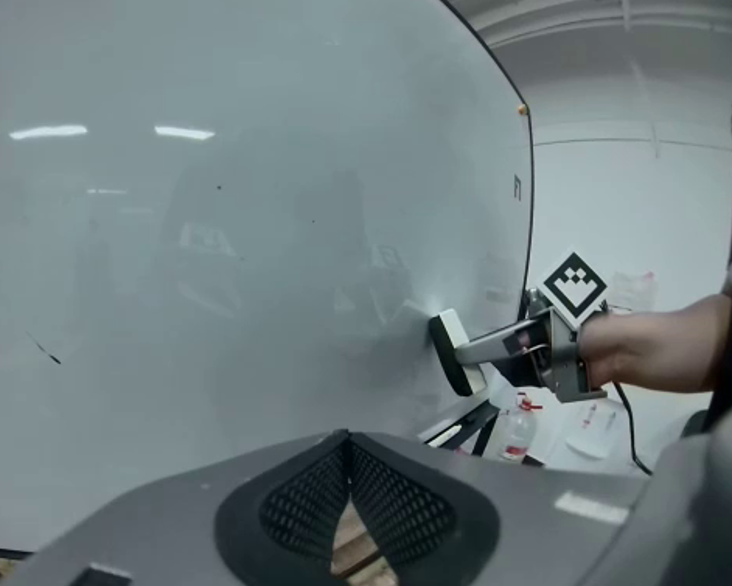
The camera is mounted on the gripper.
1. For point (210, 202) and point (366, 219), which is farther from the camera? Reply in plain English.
My answer is point (366, 219).
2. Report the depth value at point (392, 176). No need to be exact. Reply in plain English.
The camera is 251 mm from point (392, 176).
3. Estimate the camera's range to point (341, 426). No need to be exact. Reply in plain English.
The camera is 251 mm from point (341, 426).
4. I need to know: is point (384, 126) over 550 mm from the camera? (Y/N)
N
